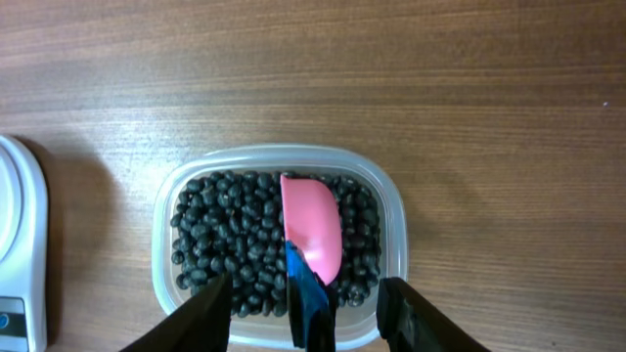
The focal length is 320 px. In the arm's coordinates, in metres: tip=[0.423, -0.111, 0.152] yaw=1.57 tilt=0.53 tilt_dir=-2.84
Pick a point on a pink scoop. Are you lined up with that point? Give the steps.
Pink scoop: at (311, 223)
Spot straight below the gripper: (338, 245)
Error right in the picture ≈ -0.014 m
Error up in the picture ≈ 0.014 m
Picture right, in the arm's axes = (cos(yaw), sin(yaw)) = (cos(1.57), sin(1.57)) = (0.001, 1.000)
Picture up, in the arm's axes = (-sin(yaw), cos(yaw)) = (-1.000, 0.001)
Move = error right × picture right + error up × picture up = -0.014 × (0.001, 1.000) + 0.014 × (-1.000, 0.001) = (-0.014, -0.014) m
Goal = tip + move = (0.423, -0.111) + (-0.014, -0.014) = (0.409, -0.125) m
Distance to move = √((-0.014)² + (-0.014)²) = 0.01980 m
Lined up (within 0.02 m)? 0.01980 < 0.02, so yes
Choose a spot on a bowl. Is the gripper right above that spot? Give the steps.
Bowl: at (257, 330)
Spot straight below the gripper: (338, 245)
Error right in the picture ≈ -0.049 m
Error up in the picture ≈ -0.054 m
Picture right, in the arm's axes = (cos(yaw), sin(yaw)) = (cos(1.57), sin(1.57)) = (0.001, 1.000)
Picture up, in the arm's axes = (-sin(yaw), cos(yaw)) = (-1.000, 0.001)
Move = error right × picture right + error up × picture up = -0.049 × (0.001, 1.000) + (-0.054) × (-1.000, 0.001) = (0.054, -0.049) m
Goal = tip + move = (0.423, -0.111) + (0.054, -0.049) = (0.477, -0.160) m
Distance to move = √(0.054² + (-0.049)²) = 0.073 m
Lined up (within 0.02 m)? 0.073 ≥ 0.02, so no
